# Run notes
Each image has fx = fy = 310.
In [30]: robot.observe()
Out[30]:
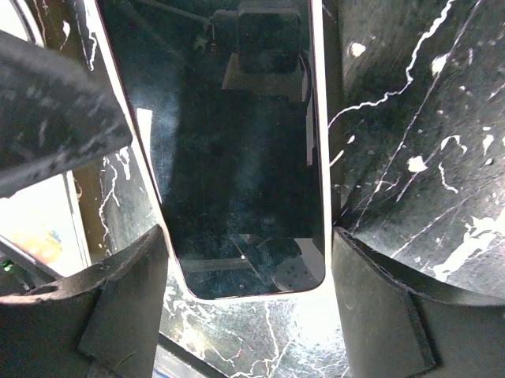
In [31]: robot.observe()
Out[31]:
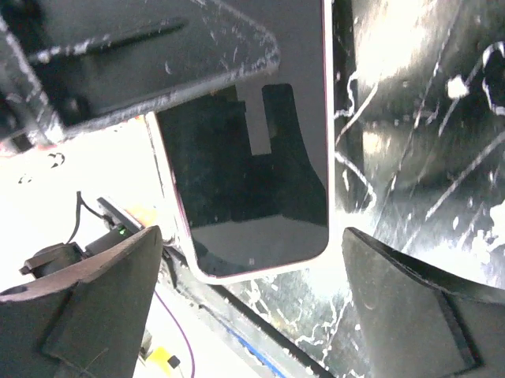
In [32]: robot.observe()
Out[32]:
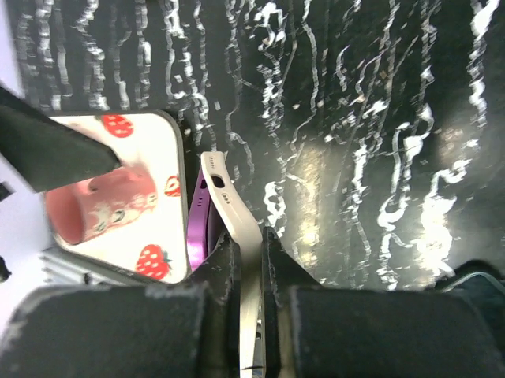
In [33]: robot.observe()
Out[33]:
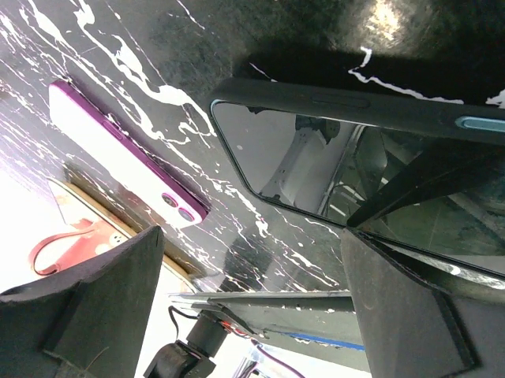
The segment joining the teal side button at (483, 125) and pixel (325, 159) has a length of 2 inches.
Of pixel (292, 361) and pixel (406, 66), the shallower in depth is pixel (406, 66).
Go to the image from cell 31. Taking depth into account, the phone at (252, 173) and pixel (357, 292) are 3 inches apart.
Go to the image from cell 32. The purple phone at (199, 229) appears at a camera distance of 5 inches.
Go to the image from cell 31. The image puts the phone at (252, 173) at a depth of 5 inches.
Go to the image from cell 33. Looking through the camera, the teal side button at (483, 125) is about 3 inches away.
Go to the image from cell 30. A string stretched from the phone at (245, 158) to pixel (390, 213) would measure 3 inches.
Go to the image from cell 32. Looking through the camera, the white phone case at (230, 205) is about 5 inches away.
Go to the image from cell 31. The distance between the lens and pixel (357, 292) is 5 inches.
